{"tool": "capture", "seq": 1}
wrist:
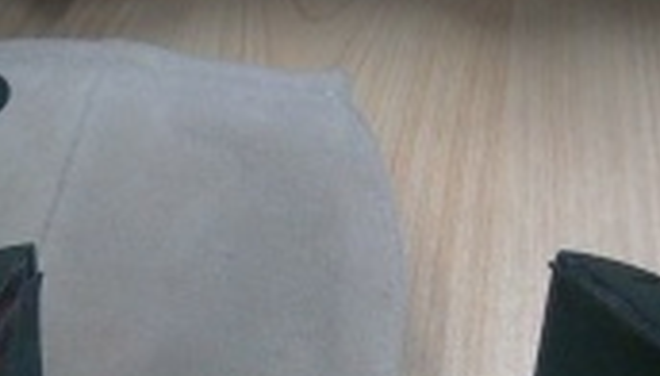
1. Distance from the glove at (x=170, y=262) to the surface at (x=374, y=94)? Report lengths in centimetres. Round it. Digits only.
9
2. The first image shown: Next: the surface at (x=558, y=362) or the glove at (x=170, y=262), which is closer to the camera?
surface at (x=558, y=362)
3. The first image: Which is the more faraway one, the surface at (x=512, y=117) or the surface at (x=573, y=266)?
surface at (x=512, y=117)
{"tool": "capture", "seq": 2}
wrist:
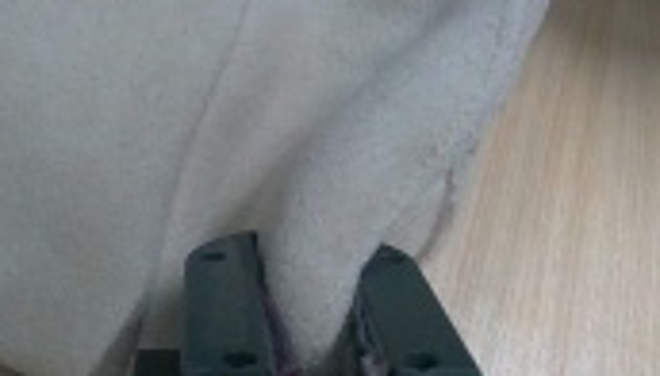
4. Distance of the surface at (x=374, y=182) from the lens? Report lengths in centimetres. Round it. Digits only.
11
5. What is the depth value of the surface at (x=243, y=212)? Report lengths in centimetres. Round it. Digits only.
13
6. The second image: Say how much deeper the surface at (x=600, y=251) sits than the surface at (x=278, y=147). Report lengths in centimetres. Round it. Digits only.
4
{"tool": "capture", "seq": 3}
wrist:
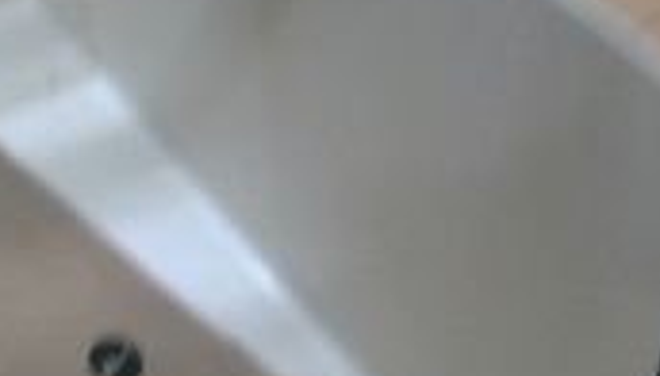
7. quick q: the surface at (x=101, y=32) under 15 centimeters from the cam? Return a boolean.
False
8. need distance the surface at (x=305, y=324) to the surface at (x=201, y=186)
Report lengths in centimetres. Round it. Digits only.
6
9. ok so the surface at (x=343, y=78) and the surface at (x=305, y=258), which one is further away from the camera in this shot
surface at (x=305, y=258)
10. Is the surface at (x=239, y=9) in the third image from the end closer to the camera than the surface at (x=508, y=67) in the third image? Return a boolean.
False
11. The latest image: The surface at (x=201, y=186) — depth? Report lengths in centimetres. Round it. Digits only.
28
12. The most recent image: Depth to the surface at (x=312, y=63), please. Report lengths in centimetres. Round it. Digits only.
22
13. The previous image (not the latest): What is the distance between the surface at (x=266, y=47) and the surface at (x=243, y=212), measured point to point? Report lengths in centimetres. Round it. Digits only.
4
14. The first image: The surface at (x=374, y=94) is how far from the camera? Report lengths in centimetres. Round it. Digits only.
20
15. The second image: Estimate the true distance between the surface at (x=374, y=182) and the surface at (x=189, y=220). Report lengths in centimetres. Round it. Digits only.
3
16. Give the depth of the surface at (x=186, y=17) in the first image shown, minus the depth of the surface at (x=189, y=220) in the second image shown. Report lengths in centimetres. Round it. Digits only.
9
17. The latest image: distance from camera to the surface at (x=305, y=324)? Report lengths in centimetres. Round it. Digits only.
26
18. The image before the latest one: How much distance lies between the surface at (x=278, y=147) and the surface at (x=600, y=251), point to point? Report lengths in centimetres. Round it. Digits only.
8
